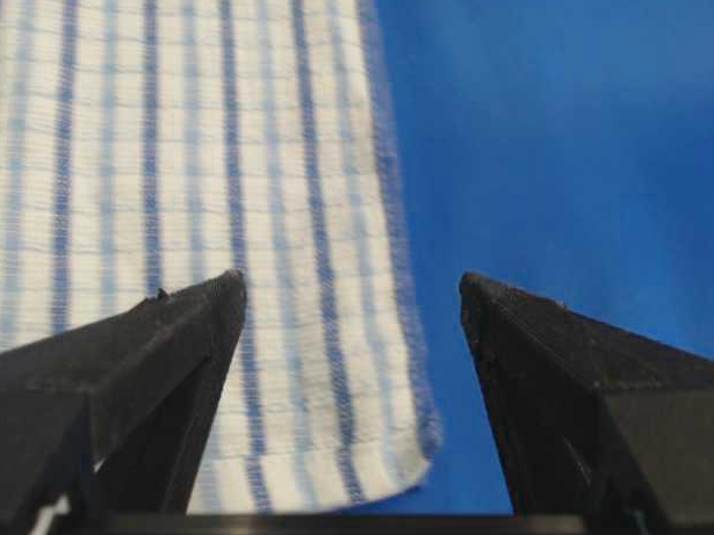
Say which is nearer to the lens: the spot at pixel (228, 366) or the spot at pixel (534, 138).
The spot at pixel (228, 366)
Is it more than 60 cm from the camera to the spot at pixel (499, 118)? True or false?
False
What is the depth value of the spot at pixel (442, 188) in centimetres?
27.1 cm
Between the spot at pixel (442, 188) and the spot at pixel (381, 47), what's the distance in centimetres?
6.5 cm
